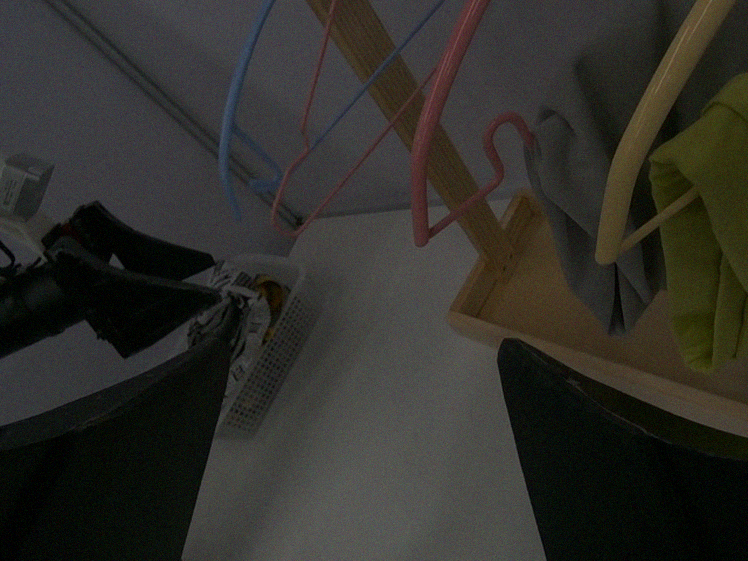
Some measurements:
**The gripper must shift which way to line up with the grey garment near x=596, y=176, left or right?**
Right.

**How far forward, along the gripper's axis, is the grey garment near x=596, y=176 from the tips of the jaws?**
About 0.112m, forward only.

